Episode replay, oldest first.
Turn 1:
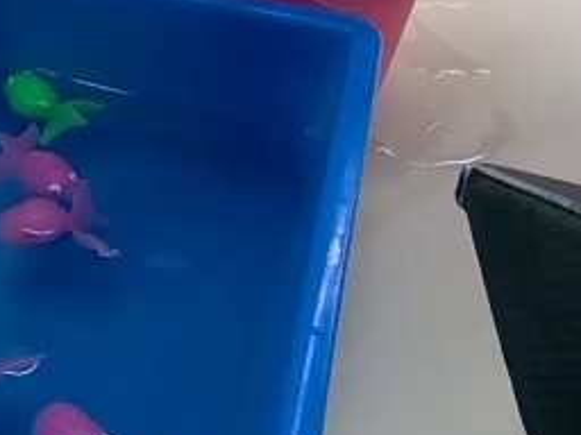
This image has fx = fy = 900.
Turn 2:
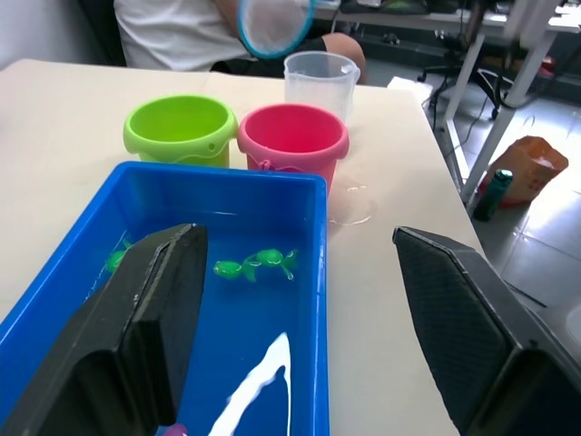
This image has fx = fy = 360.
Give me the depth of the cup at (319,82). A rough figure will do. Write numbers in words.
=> four hundred seventy millimetres
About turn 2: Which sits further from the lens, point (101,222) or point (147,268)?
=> point (101,222)
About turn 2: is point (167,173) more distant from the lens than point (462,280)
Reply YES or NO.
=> YES
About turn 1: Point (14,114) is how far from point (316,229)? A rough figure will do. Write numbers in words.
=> one hundred fifty-three millimetres
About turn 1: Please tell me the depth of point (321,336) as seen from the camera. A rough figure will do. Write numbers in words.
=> two hundred twenty-four millimetres
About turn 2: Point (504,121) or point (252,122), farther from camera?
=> point (504,121)
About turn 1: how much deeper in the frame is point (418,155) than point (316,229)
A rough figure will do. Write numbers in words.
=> one hundred forty-six millimetres
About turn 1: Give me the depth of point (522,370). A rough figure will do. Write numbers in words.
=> ninety-two millimetres
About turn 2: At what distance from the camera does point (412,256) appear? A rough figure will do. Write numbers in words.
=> ninety millimetres
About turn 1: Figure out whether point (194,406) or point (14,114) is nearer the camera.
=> point (194,406)
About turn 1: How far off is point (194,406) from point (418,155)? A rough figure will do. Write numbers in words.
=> one hundred sixty-nine millimetres
